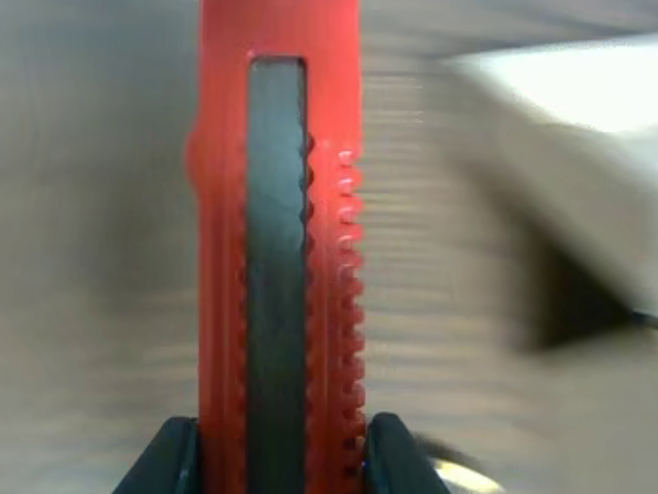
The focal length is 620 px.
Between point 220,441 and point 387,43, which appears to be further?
point 387,43

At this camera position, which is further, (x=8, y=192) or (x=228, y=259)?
(x=8, y=192)

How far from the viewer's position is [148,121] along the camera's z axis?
0.275 meters

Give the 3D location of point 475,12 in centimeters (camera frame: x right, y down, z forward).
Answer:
(7.6, -12.4, 33.3)

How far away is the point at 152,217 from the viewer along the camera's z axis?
26.4cm

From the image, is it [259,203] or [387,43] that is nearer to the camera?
[259,203]

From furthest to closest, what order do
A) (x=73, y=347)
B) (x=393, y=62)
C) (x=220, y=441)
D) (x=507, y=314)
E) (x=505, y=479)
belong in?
1. (x=393, y=62)
2. (x=507, y=314)
3. (x=505, y=479)
4. (x=73, y=347)
5. (x=220, y=441)

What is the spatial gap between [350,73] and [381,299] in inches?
7.72

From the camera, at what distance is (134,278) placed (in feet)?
0.837

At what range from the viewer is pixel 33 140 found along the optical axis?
261mm

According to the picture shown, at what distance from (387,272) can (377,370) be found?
0.142 ft

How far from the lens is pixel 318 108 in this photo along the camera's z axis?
3.40 inches

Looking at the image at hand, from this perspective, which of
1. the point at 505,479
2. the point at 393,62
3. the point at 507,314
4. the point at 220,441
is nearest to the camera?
the point at 220,441

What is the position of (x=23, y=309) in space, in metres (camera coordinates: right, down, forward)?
(-0.124, 0.025, 0.242)

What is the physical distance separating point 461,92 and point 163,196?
15.7 cm

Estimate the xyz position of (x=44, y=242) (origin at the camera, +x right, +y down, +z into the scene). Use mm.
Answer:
(-120, -2, 251)

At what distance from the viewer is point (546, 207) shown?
0.309 meters

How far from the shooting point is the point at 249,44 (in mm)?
86

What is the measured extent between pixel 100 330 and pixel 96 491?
0.061 m

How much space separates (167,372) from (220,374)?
0.580 feet

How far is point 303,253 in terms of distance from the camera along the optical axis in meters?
0.085

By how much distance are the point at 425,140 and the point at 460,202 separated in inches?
1.34

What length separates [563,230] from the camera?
1.008 feet
